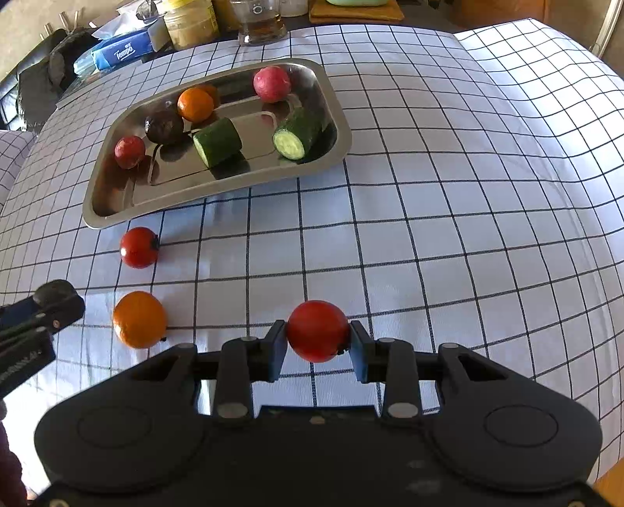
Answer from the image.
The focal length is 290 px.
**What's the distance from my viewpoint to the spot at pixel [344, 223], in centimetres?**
The spot at pixel [344, 223] sits about 22.2 cm away.

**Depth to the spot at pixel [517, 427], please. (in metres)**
Around 0.043 m.

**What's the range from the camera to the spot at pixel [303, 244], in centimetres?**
I'd say 21.6 cm.

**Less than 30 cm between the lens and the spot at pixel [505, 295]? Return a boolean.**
True

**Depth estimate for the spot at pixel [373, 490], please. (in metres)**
0.036 m, roughly.

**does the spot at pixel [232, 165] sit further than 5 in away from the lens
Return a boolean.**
True

